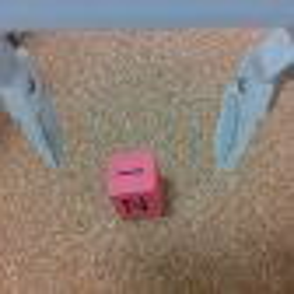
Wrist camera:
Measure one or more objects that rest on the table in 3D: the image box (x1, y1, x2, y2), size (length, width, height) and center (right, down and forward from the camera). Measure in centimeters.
pink cube: [108, 150, 164, 217]; [3.6, 3.6, 3.6]; [-0.6, 2.9, 27.4] cm

